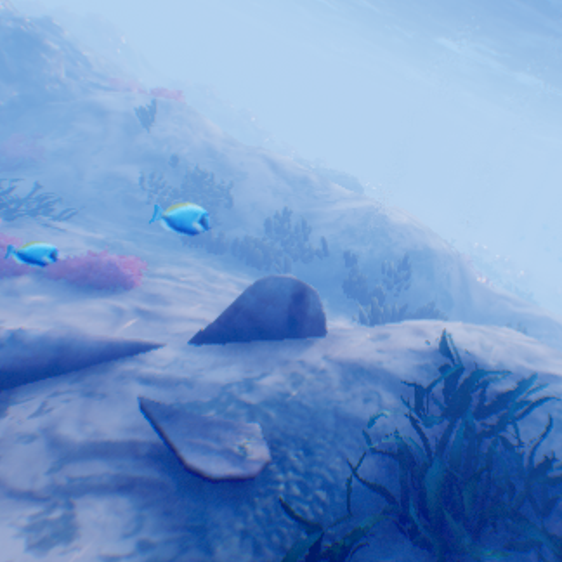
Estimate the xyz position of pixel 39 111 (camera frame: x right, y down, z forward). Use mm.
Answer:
(-7470, -5503, 18509)

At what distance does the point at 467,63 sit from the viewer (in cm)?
3699

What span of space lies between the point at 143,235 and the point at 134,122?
4741 millimetres

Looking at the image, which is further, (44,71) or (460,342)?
(44,71)

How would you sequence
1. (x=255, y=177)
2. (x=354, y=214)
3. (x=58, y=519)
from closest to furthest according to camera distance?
1. (x=58, y=519)
2. (x=354, y=214)
3. (x=255, y=177)

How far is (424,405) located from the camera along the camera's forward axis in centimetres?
703

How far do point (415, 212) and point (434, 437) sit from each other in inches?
1828

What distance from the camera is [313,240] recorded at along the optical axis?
16145 millimetres

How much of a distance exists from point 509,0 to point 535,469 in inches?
835

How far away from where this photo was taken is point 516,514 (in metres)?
5.53

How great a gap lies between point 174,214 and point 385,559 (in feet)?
16.0

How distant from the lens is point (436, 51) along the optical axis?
38084mm

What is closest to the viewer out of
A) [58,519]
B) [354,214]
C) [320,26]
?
[58,519]

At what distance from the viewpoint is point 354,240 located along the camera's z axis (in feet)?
51.9

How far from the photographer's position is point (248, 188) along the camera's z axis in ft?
57.6

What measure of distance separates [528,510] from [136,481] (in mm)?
3964

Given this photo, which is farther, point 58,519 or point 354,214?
point 354,214

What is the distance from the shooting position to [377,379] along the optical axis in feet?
24.3

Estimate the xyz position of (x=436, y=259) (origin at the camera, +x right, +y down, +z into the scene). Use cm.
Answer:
(453, -67, 1566)

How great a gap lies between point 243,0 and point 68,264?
201 feet

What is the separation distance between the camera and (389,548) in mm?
5533

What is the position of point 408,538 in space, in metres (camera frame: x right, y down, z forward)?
(1.28, 2.42, 5.66)

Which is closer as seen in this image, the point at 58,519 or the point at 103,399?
the point at 58,519
